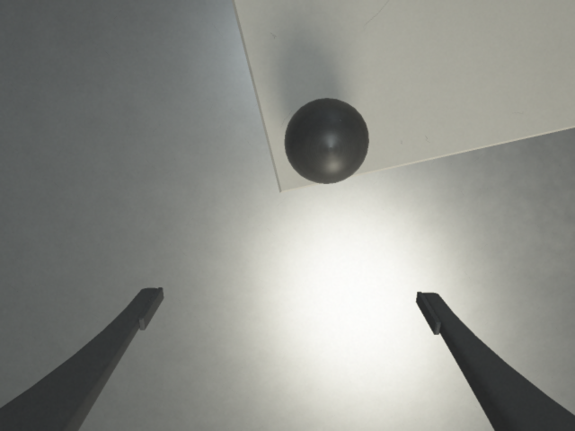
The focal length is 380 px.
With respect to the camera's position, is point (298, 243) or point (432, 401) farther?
point (432, 401)

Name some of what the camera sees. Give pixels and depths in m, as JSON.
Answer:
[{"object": "ball", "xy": [326, 141], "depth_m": 0.227}]

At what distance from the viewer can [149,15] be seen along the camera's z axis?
2.626 feet

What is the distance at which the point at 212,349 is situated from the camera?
43.44 inches

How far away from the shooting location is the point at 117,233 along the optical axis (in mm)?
975

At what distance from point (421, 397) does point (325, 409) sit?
0.982 ft

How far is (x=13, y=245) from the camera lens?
98.7 cm

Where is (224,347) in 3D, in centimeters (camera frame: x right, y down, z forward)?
(-18.4, 38.3, 110.0)

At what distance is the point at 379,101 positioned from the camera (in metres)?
0.27

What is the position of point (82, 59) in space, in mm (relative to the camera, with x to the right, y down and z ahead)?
(-451, -343, 831)

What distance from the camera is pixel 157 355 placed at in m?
1.11

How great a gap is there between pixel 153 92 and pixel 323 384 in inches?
37.07

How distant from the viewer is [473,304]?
3.442 feet

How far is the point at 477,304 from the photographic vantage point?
104.9 cm

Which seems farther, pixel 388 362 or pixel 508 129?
pixel 388 362

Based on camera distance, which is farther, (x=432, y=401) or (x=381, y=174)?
(x=432, y=401)

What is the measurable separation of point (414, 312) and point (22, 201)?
1.07m

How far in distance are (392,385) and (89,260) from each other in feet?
3.10
